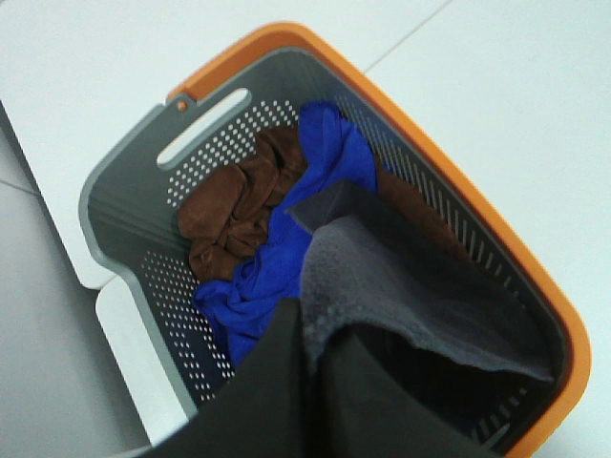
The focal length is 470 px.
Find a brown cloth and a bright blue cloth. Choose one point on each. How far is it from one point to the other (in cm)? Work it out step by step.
Brown cloth: at (223, 217), depth ≈ 51.4 cm
Bright blue cloth: at (239, 307), depth ≈ 48.0 cm
Difference across the image ≈ 9.4 cm
Depth difference = 51.4 - 48.0 = 3.4 cm
Straight-line distance = √(difference across the image² + depth difference²) = √(9.4² + 3.4²) = 10.0 cm
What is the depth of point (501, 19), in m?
0.557
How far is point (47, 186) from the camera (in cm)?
69.2
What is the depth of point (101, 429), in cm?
53.6
